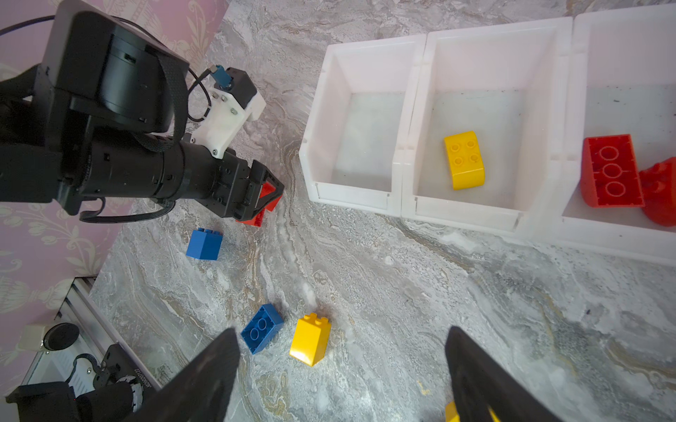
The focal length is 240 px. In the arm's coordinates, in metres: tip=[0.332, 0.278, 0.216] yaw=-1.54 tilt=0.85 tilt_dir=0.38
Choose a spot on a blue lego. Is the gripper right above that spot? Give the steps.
Blue lego: at (266, 323)
Spot straight below the gripper: (400, 305)
Error right in the picture: about -0.169 m
Error up in the picture: about -0.022 m
Picture right, in the arm's axes = (cos(yaw), sin(yaw)) = (cos(-1.54), sin(-1.54)) = (0.031, -1.000)
Picture up, in the arm's axes = (-sin(yaw), cos(yaw)) = (1.000, 0.031)
Move = error right * picture right + error up * picture up = -0.169 * (0.031, -1.000) + (-0.022) * (1.000, 0.031) = (-0.027, 0.168) m
New position = tip + move = (0.332, 0.278) + (-0.027, 0.168) = (0.305, 0.446) m
Length of the move = sqrt((-0.027)^2 + 0.168^2) = 0.170 m
Lined up (within 0.02 m)? 0.170 >= 0.02, so no
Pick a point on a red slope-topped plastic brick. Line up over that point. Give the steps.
Red slope-topped plastic brick: at (609, 179)
Spot straight below the gripper: (400, 305)
Error right in the picture: about 0.197 m
Error up in the picture: about 0.106 m
Picture right, in the arm's axes = (cos(yaw), sin(yaw)) = (cos(-1.54), sin(-1.54)) = (0.031, -1.000)
Picture up, in the arm's axes = (-sin(yaw), cos(yaw)) = (1.000, 0.031)
Move = error right * picture right + error up * picture up = 0.197 * (0.031, -1.000) + 0.106 * (1.000, 0.031) = (0.112, -0.194) m
New position = tip + move = (0.332, 0.278) + (0.112, -0.194) = (0.444, 0.084) m
Length of the move = sqrt(0.112^2 + (-0.194)^2) = 0.224 m
Lined up to begin with (within 0.02 m)? 0.224 >= 0.02, so no
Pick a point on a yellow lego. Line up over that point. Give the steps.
Yellow lego: at (465, 161)
Spot straight below the gripper: (400, 305)
Error right in the picture: about 0.085 m
Error up in the picture: about 0.142 m
Picture right, in the arm's axes = (cos(yaw), sin(yaw)) = (cos(-1.54), sin(-1.54)) = (0.031, -1.000)
Picture up, in the arm's axes = (-sin(yaw), cos(yaw)) = (1.000, 0.031)
Move = error right * picture right + error up * picture up = 0.085 * (0.031, -1.000) + 0.142 * (1.000, 0.031) = (0.145, -0.081) m
New position = tip + move = (0.332, 0.278) + (0.145, -0.081) = (0.477, 0.197) m
Length of the move = sqrt(0.145^2 + (-0.081)^2) = 0.166 m
Lined up to begin with (within 0.02 m)? 0.166 >= 0.02, so no
